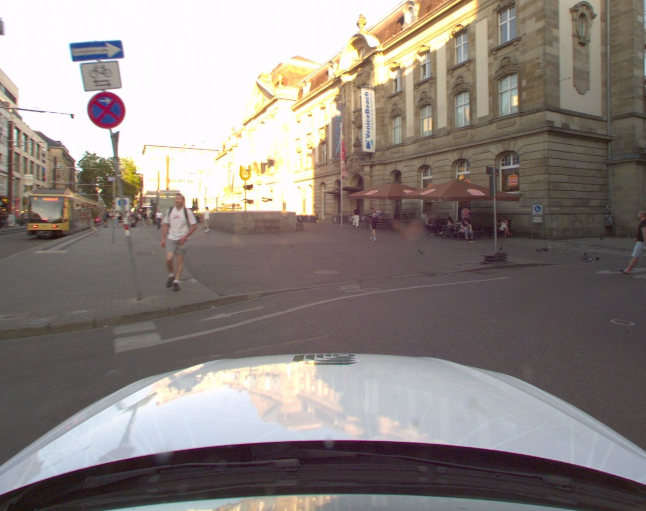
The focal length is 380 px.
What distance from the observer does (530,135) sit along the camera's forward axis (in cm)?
2225

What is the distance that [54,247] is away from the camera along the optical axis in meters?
14.4

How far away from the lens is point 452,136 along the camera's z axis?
27677mm

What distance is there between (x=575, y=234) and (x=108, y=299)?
80.7ft

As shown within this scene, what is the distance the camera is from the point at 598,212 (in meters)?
23.6

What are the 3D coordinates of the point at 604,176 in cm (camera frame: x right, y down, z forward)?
(1812, -506, 2416)

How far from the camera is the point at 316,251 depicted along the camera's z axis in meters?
14.4

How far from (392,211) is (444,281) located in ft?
88.6

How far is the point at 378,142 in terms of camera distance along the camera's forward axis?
3517cm

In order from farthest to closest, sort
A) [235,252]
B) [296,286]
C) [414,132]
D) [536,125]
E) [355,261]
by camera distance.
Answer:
[414,132], [536,125], [235,252], [355,261], [296,286]

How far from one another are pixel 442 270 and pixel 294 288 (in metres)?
4.60

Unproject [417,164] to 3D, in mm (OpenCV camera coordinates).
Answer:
(7958, -7585, 31184)

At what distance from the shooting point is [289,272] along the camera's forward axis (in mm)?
9868

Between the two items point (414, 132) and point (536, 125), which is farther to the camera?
point (414, 132)

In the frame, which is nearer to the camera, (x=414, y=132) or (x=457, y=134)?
(x=457, y=134)

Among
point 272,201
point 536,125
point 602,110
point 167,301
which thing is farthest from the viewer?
point 272,201

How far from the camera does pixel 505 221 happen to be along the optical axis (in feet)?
73.6

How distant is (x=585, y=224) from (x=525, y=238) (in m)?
4.99

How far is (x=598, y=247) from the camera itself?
18248 mm

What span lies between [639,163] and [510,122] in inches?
317

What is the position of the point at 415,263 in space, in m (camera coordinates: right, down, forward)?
(2.77, 0.22, 11.49)

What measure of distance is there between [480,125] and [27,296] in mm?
26481
